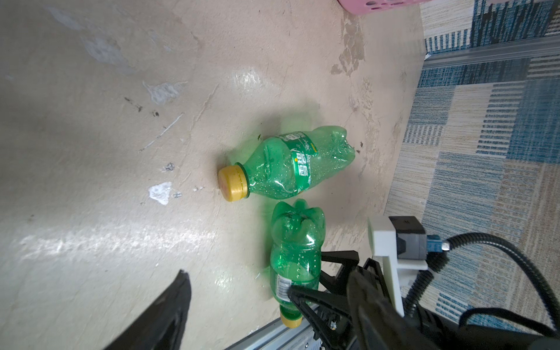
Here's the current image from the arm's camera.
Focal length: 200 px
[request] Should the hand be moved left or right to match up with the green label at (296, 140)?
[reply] Easy: right.
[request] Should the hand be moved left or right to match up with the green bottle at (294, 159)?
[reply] Easy: right.
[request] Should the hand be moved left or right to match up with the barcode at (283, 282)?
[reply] Easy: right.
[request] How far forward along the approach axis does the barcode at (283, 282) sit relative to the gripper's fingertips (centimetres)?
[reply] 8.2 centimetres in the pointing direction.
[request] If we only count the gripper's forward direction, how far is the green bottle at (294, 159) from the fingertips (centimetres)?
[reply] Roughly 10.5 centimetres ahead of the tips.
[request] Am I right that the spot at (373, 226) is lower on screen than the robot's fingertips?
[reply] No.
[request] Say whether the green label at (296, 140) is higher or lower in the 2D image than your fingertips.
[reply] In the 2D image, the green label at (296, 140) appears higher than the fingertips.
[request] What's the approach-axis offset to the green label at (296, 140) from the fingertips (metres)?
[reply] Roughly 0.120 metres.
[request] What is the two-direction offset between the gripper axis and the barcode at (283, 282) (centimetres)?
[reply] The gripper should go 1.7 centimetres right and 11.8 centimetres down.
